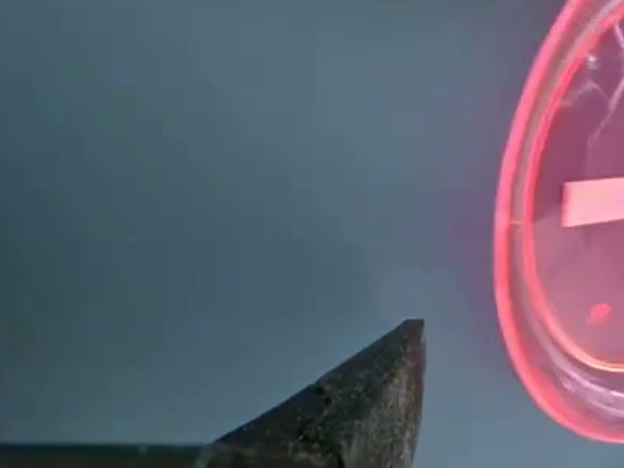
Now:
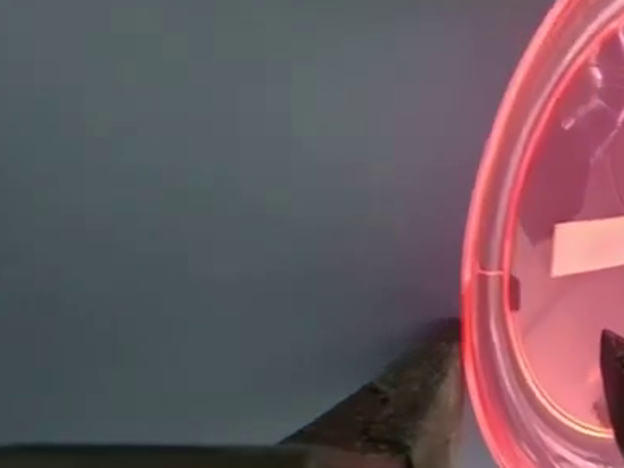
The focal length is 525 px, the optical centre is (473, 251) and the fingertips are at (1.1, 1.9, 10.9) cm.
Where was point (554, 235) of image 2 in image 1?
[564, 193]
